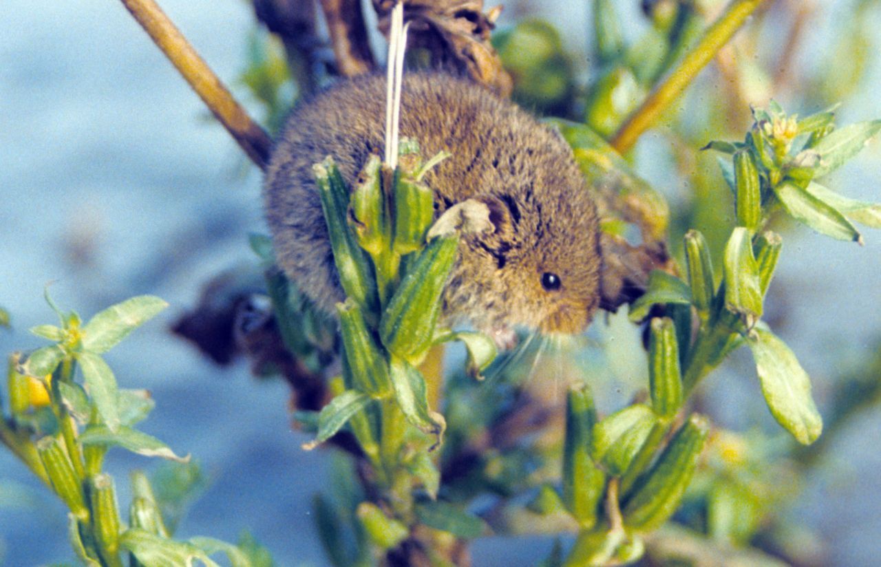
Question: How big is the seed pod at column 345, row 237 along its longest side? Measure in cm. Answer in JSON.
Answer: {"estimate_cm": 3}

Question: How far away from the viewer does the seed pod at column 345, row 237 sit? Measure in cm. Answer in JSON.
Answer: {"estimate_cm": 26}

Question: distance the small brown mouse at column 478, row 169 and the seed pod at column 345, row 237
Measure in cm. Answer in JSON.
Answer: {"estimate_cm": 5}

